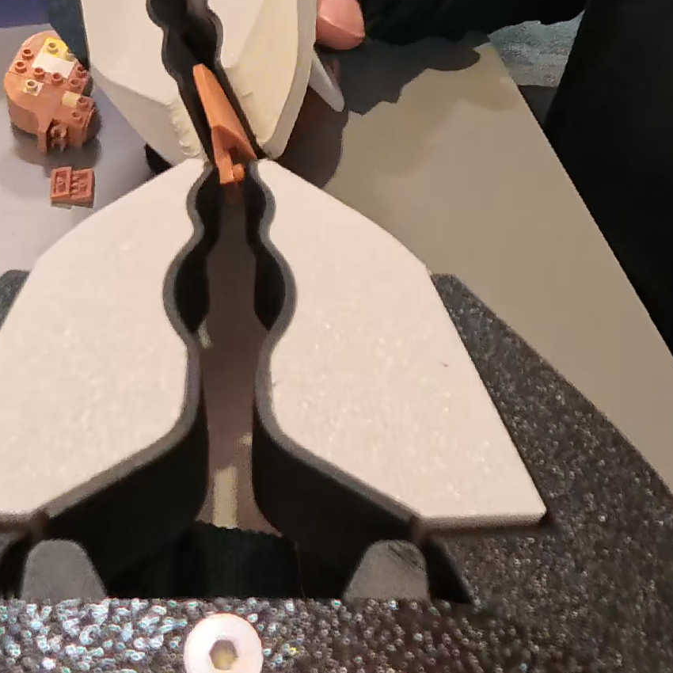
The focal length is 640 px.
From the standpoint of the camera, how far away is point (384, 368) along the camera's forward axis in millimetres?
83

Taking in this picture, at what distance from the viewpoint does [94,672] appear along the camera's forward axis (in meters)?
0.051

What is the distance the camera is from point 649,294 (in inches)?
12.08

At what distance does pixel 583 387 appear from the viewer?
0.838ft

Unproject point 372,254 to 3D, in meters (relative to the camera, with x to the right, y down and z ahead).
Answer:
(0.005, -0.014, 0.100)

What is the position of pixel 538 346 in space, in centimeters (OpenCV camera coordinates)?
(7.3, -0.1, 26.1)

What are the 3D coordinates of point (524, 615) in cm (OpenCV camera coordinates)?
(1.5, 2.3, 6.4)

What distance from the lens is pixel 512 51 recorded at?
1785 mm

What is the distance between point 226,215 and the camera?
25.5 cm

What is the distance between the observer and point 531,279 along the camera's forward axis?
28.0 cm

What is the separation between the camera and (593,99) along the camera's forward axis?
0.335 meters

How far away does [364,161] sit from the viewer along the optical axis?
29.6 cm
